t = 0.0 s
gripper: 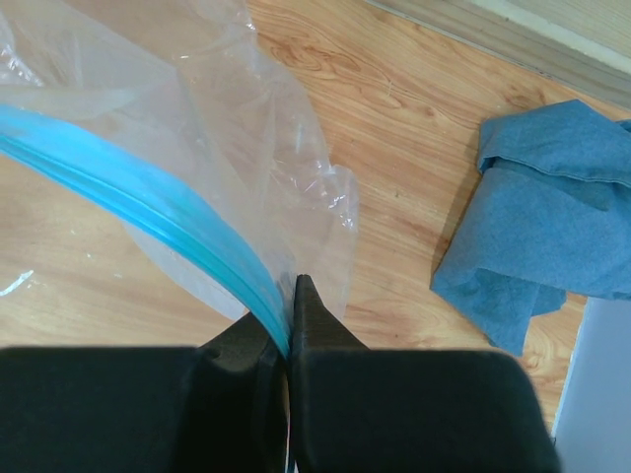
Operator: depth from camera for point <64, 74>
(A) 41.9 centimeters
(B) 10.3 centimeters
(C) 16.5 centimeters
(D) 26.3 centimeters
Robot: D
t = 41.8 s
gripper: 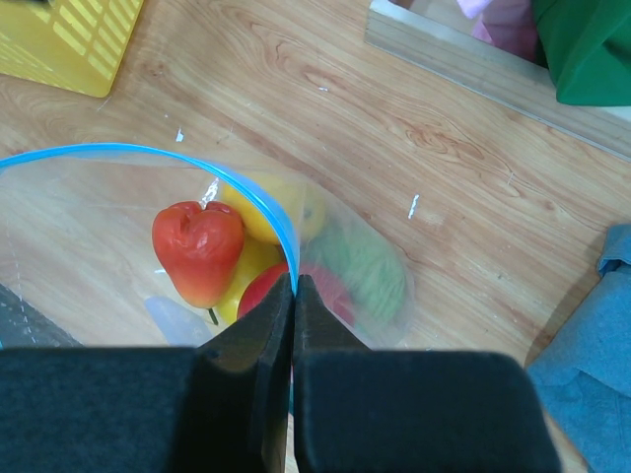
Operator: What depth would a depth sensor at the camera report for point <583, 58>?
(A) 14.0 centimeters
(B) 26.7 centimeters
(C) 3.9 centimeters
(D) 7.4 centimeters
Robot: B
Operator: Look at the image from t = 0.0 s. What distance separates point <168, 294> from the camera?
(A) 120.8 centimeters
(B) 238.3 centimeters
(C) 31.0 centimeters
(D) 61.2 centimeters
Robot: C
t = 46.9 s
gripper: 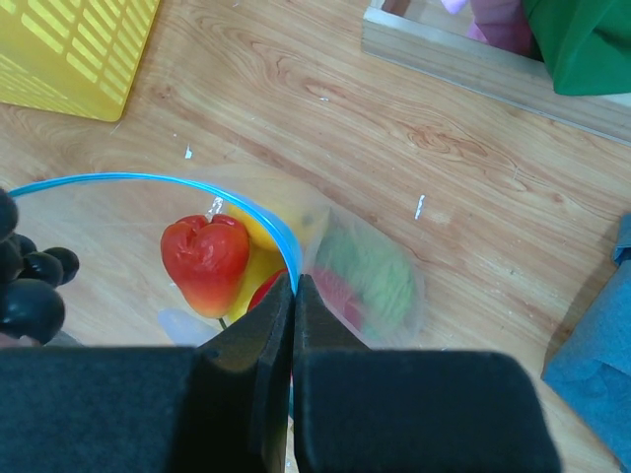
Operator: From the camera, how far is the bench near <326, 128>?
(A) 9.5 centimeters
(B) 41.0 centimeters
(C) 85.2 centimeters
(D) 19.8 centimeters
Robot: B
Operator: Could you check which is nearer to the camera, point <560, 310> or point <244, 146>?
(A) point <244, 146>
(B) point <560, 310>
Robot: B
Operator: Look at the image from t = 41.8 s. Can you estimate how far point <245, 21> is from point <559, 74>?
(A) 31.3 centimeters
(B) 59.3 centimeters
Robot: A
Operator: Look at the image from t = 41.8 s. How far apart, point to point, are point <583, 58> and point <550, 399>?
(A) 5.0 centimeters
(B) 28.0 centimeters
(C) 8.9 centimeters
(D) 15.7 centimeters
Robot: B
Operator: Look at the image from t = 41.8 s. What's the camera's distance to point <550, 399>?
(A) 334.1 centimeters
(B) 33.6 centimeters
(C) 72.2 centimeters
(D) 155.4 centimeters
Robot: B
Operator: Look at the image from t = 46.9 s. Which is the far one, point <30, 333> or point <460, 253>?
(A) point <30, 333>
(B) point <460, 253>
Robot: B
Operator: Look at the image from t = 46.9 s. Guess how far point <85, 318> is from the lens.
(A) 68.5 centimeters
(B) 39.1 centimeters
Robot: B
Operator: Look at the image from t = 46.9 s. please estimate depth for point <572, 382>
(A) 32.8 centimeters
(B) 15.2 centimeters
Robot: A
